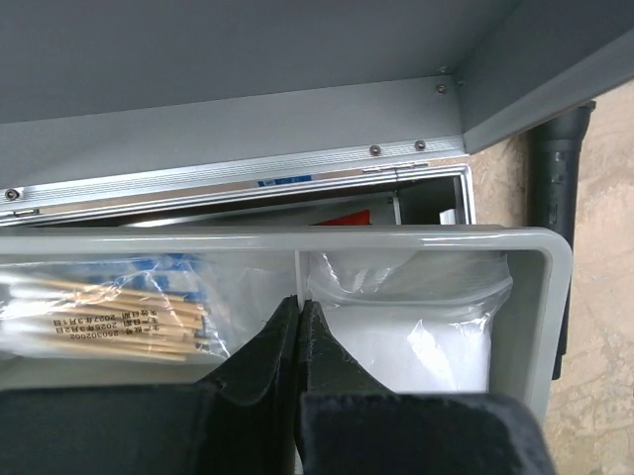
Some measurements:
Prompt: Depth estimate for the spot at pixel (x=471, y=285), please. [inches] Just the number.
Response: 5.7

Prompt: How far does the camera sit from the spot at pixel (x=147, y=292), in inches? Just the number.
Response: 6.0

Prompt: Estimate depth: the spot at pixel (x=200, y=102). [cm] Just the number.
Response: 16.8

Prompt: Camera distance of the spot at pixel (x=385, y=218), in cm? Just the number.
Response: 29.3

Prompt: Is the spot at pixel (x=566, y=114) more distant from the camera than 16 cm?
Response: Yes.

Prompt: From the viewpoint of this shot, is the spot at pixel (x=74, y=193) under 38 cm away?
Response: Yes.

